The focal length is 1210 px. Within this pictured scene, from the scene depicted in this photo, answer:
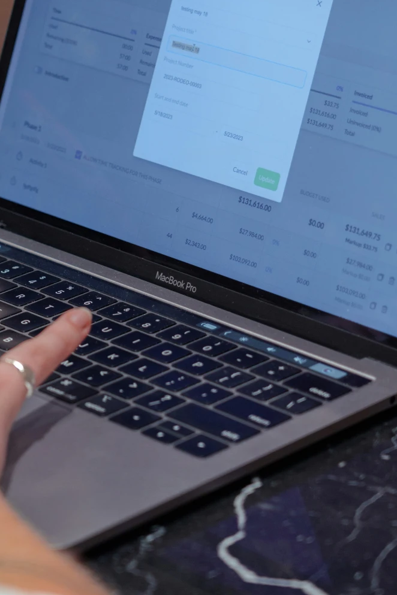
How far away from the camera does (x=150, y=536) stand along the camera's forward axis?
0.55m

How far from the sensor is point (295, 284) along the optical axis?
0.68 meters

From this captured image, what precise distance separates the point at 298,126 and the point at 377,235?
0.08m

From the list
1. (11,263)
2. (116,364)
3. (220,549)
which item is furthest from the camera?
(11,263)

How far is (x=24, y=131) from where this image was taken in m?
0.79

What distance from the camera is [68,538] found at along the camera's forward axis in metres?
0.52

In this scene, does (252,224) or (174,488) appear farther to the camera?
(252,224)

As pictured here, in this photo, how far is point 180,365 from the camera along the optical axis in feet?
2.12

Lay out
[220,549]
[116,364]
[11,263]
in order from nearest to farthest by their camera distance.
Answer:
[220,549] → [116,364] → [11,263]

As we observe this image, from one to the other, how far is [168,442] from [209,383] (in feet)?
0.20

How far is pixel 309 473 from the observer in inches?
23.7

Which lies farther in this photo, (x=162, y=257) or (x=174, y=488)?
(x=162, y=257)

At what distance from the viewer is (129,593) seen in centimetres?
52

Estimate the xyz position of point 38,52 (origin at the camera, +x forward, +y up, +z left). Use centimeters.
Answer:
(78, 16, 11)

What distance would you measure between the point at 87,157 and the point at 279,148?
0.14 meters

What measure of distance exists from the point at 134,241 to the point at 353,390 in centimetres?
18

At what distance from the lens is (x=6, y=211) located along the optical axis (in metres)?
0.80

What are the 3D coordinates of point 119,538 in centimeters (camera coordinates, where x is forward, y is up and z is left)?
(55, -11, 3)

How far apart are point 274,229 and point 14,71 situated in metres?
0.23

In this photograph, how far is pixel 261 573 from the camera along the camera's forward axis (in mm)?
533

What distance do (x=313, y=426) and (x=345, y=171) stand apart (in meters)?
0.15

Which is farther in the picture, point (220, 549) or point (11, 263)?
point (11, 263)

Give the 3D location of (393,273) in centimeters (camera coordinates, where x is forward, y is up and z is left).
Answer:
(65, 1, -10)
